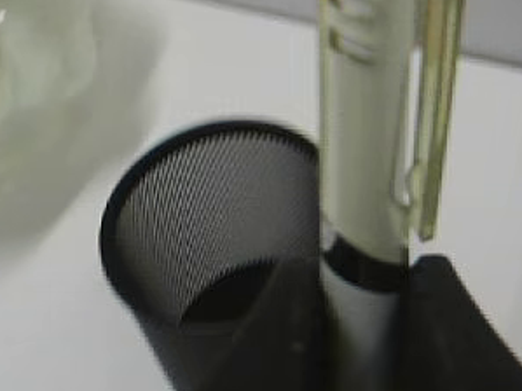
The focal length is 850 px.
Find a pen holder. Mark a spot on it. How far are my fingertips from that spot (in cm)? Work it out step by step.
Where the fingertips would meet: pixel (367, 326), depth ~ 12.1 cm
Pen holder: pixel (206, 233), depth ~ 34.7 cm
Forward = object depth - fingertip depth = 34.7 - 12.1 = 22.6 cm
Right of the fingertips ~ -6.7 cm
Down from the fingertips ~ 0.9 cm
Distance = sqrt(forward**2 + right**2 + down**2) = sqrt(22.6**2 + (-6.7)**2 + 0.9**2) = 23.6 cm
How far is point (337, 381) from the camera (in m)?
0.11
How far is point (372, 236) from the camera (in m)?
0.10
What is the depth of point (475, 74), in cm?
43.7
